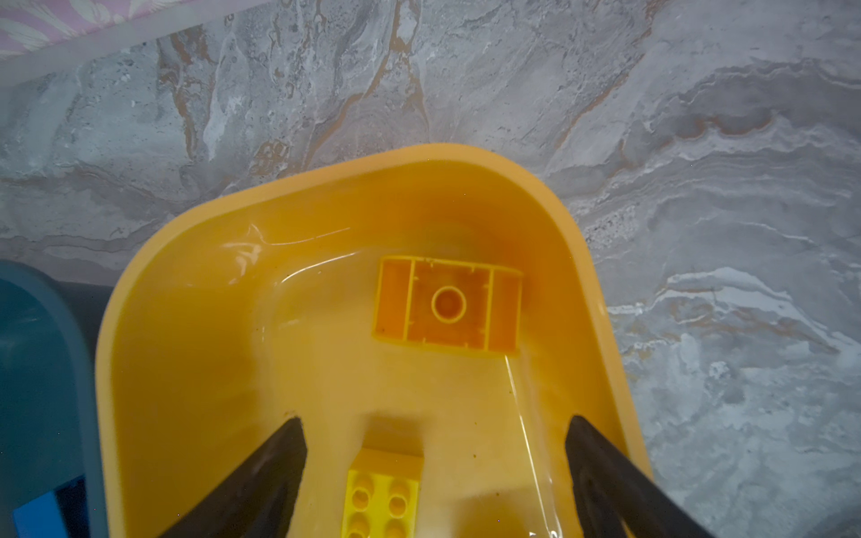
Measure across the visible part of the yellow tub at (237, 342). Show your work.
Actual size ≈ 16.2 cm
Opposite edges: (98, 345), (613, 338)
Apparent size = √((613 - 98)² + (345 - 338)²) = 515 px
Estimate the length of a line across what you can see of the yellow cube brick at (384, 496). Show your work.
Actual size ≈ 3.1 cm
Opposite edges: (346, 492), (417, 500)
Apparent size = √((417 - 346)² + (500 - 492)²) = 71 px
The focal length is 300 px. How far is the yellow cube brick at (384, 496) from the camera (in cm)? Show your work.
Distance = focal length × actual size / apparent size = 300 × 3.1 / 71 = 13.1 cm
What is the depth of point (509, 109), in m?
0.167
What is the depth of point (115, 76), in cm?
18.3
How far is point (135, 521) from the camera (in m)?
0.095
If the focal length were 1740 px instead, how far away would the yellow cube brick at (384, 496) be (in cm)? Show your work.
Distance = focal length × actual size / apparent size = 1740 × 3.1 / 71 = 76.0 cm
